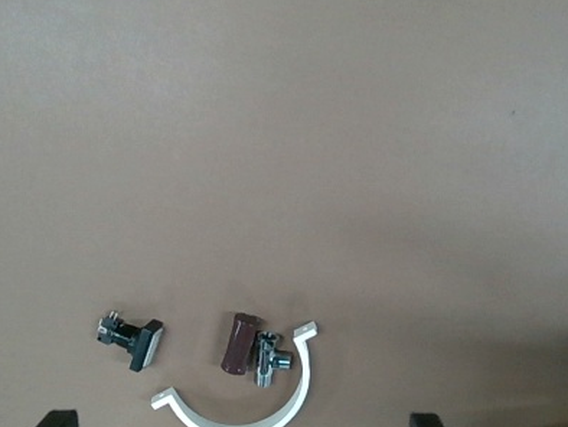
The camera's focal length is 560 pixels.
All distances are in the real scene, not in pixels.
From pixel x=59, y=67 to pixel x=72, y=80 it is 1.8 centimeters.
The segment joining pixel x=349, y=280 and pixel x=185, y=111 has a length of 24.9 centimeters.
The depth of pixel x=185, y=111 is 57.5 centimeters.
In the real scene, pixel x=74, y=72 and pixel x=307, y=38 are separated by 23.8 centimeters, point to point.
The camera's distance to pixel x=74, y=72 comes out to 56.5 centimeters.
